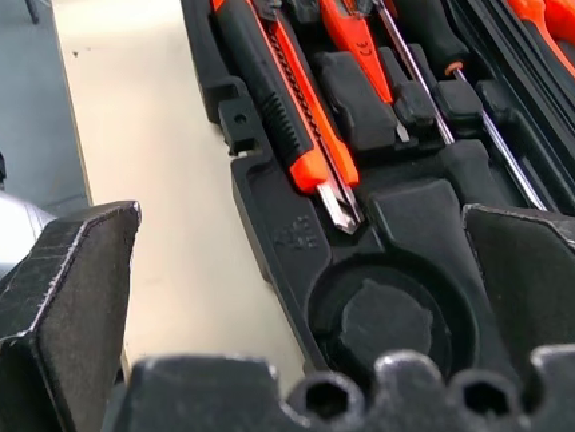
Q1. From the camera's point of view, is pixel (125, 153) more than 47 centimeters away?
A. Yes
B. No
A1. B

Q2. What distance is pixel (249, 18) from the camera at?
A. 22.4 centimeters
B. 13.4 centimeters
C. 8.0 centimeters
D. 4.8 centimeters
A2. A

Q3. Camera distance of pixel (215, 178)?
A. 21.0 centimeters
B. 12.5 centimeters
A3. A

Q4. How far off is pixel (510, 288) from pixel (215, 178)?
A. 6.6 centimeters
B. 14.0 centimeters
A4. B

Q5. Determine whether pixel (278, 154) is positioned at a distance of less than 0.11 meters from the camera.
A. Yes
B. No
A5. B

